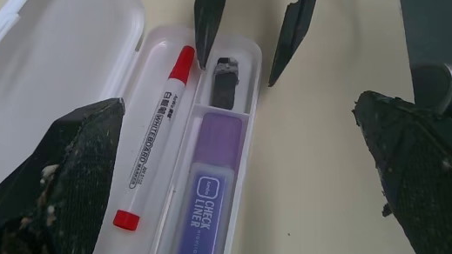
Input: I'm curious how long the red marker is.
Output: 128 mm
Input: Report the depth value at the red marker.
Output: 209 mm
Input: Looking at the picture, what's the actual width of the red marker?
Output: 14 mm
